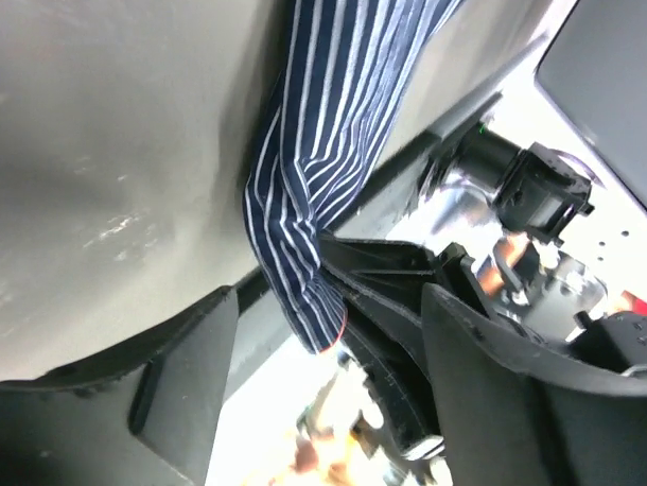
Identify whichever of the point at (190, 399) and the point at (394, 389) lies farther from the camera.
point at (394, 389)
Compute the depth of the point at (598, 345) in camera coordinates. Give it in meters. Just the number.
0.264
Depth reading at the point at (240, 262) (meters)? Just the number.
0.218
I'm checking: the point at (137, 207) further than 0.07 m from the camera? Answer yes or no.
yes
